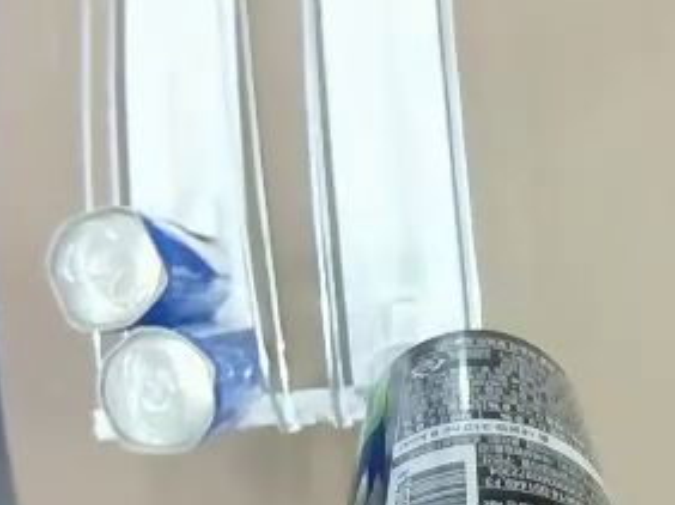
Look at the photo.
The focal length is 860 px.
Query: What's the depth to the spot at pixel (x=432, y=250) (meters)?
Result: 0.472 meters
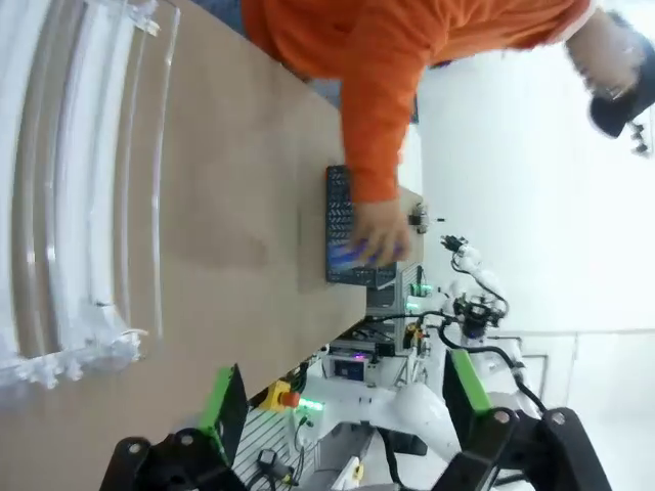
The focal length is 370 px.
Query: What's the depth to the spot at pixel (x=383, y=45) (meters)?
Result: 0.445 meters
